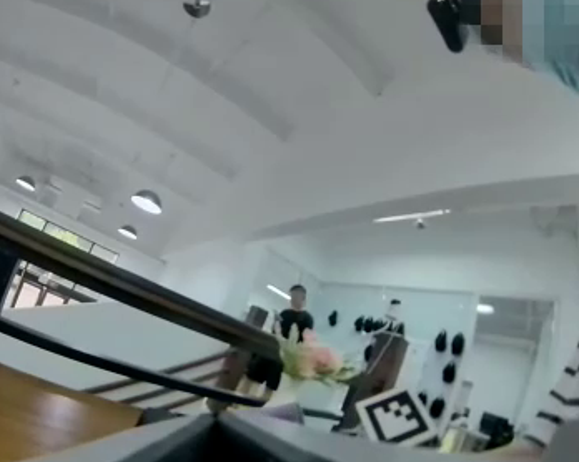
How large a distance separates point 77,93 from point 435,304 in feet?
21.455

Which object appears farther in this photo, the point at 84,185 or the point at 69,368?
the point at 84,185

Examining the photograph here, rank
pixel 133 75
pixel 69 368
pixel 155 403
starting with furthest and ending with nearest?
pixel 133 75 → pixel 155 403 → pixel 69 368

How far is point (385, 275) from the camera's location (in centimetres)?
419.0

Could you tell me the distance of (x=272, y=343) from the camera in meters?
0.758

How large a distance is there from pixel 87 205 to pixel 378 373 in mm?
7215

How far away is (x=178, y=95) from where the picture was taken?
3.502 m

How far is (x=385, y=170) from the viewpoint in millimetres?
2185

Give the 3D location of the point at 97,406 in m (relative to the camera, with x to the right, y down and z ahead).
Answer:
(-0.391, 0.367, 0.338)

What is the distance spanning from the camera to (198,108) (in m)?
3.694

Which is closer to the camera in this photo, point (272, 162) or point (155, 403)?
point (155, 403)

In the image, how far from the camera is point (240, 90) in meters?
3.445

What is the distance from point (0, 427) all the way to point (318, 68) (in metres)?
3.718

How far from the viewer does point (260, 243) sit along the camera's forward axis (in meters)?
4.136

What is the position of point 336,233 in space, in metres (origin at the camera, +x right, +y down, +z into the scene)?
(0.923, 0.039, 5.166)

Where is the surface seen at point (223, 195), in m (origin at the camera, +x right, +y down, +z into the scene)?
(-1.229, -0.720, 4.838)

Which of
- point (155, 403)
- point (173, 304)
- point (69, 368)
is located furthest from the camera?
point (155, 403)

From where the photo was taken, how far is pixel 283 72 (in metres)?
3.129

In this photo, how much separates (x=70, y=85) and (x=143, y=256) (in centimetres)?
470.8

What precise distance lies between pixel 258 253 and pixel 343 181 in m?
2.030

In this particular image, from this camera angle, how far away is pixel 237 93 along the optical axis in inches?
137.73

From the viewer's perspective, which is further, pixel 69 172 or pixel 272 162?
pixel 69 172

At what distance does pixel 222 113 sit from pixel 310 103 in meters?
1.299
